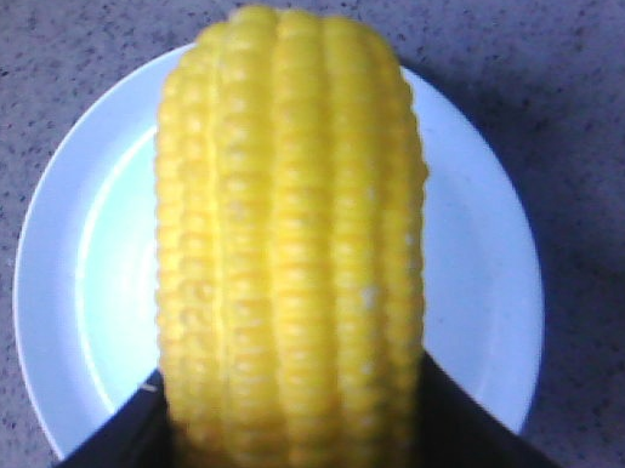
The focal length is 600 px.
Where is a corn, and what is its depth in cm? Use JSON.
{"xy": [293, 170], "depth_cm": 8.4}
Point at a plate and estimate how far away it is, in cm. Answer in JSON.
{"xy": [85, 255], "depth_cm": 23.4}
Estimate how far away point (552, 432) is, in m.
0.200
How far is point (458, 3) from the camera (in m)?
0.210
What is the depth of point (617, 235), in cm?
19.6
